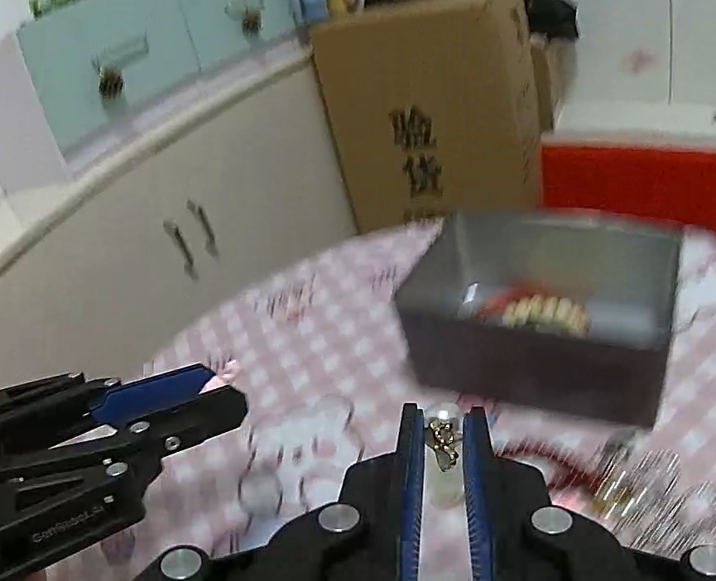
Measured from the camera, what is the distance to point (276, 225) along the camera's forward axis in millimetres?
1121

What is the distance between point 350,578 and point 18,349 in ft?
2.46

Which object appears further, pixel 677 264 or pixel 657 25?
pixel 657 25

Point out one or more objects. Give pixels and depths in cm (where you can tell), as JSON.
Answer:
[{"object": "red cooler", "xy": [665, 170], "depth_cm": 119.1}, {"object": "pearl earring", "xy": [444, 447]}, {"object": "grey metal box", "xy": [541, 368], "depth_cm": 23.7}]

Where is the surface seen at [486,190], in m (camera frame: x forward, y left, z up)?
(1.147, -0.294, 0.233)

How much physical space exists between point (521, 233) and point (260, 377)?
19.9 centimetres

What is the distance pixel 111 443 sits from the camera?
0.499 feet

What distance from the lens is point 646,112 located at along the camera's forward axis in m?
1.33

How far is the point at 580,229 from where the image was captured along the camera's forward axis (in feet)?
0.91

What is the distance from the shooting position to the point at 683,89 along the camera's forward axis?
51.98 inches

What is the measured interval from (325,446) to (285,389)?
0.06 meters

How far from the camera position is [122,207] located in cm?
77.4

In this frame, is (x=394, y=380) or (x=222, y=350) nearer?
(x=394, y=380)

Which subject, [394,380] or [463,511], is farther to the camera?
[394,380]

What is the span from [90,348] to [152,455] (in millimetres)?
683

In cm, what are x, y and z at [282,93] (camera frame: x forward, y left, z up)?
(108.0, 17.9, 43.5)

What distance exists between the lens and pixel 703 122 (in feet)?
3.89

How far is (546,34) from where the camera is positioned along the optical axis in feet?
4.09
